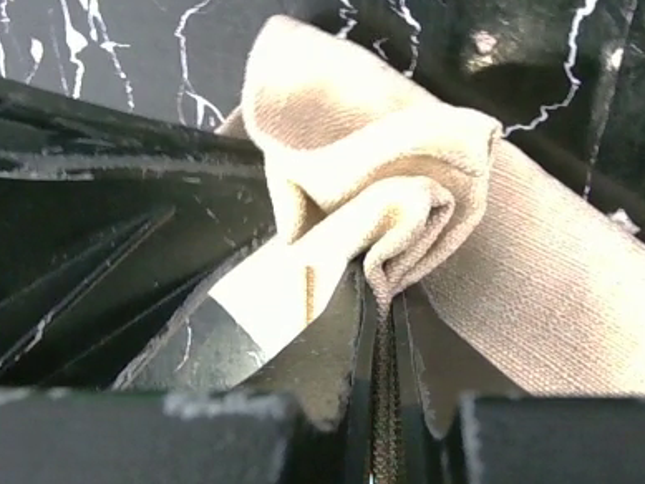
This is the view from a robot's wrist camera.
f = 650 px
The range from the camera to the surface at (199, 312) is 22.6 cm.
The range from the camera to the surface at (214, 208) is 13.5 cm.
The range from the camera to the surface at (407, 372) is 8.7 cm.
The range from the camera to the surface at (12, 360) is 11.8 cm.
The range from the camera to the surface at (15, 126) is 11.0 cm.
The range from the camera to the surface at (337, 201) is 13.5 cm.
